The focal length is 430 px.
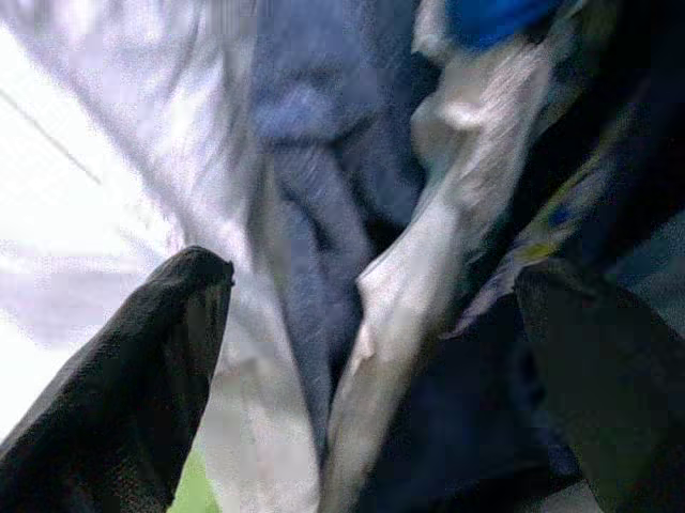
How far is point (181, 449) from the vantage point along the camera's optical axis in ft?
0.247

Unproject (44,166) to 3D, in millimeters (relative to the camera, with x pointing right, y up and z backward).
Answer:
(-94, 29, -141)

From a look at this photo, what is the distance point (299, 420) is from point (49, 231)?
15.5 cm

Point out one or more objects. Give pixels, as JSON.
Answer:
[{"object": "grey-blue garment", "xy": [322, 214]}]

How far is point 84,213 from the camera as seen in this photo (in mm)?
150

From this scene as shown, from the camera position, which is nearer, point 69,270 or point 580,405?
point 580,405

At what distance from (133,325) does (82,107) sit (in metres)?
0.102

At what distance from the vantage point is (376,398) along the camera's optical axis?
0.236 metres

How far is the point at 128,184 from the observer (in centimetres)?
14.9

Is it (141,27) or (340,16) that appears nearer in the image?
(340,16)

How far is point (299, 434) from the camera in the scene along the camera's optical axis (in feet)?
0.810

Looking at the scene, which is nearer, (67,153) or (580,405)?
(580,405)

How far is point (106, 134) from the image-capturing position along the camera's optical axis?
141 millimetres

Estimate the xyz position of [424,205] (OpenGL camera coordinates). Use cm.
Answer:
(3.5, 2.0, -18.2)

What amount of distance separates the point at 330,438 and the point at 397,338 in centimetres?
8.8

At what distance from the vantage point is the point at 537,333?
0.096 meters

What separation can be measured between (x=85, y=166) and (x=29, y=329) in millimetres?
73

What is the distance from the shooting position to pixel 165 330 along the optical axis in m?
0.067
